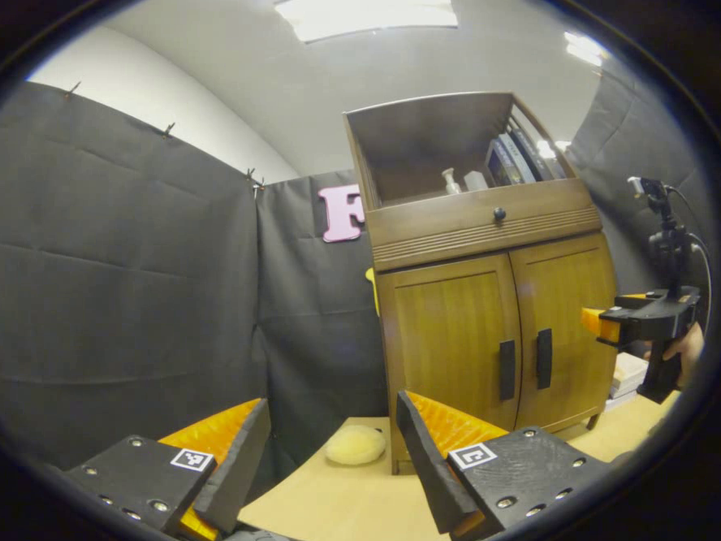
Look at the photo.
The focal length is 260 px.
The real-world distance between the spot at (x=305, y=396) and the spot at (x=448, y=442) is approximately 1.18 m.
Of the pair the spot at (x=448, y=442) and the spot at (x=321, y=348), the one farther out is the spot at (x=321, y=348).
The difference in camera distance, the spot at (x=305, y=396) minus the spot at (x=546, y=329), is 0.62 m.
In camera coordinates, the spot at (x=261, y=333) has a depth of 1.17 m.
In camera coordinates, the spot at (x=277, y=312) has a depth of 1.19 m.
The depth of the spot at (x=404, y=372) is 0.51 m.
